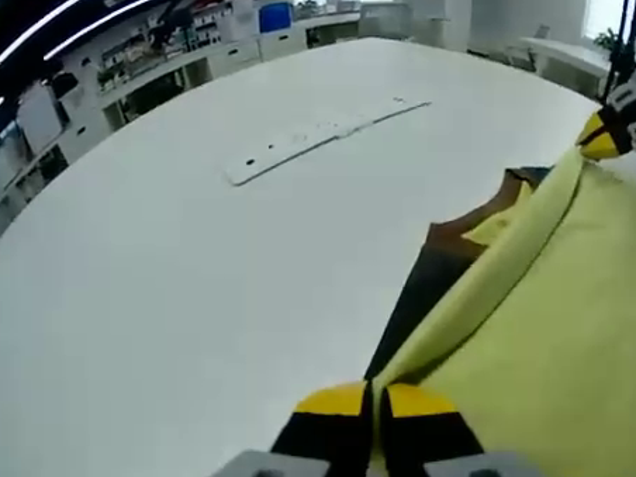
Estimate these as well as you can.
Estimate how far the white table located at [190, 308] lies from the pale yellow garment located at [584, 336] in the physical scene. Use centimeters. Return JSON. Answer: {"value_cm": 25.9}
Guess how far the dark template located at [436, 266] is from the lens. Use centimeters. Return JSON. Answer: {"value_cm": 17.4}
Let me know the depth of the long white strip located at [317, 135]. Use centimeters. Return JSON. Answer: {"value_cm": 33.4}
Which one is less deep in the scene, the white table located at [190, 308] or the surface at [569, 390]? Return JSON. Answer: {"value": "surface at [569, 390]"}
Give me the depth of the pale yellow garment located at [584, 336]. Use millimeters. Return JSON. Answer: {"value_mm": 115}
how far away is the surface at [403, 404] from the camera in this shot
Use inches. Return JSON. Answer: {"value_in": 3.4}
